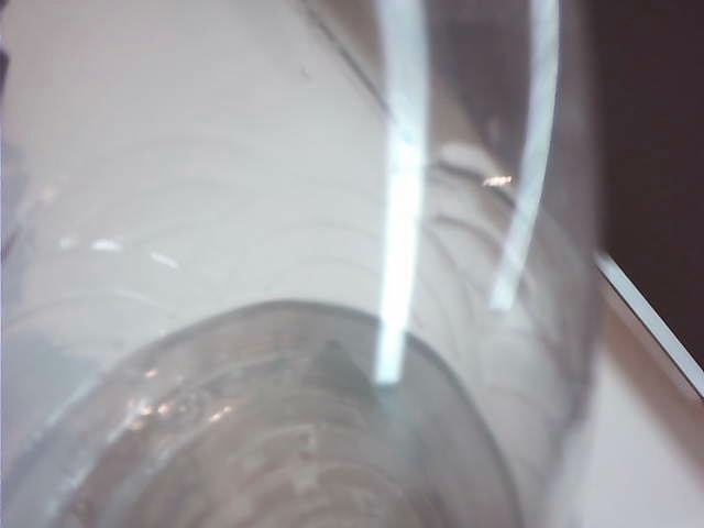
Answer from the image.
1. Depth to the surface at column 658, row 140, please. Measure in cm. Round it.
42 centimetres
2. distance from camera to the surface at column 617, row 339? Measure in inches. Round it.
18 inches
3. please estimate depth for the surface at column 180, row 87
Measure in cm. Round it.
31 centimetres
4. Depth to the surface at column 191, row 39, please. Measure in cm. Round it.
34 centimetres
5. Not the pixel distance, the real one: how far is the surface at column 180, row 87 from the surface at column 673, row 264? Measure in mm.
426 millimetres
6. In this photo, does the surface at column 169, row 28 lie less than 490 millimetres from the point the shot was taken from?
yes
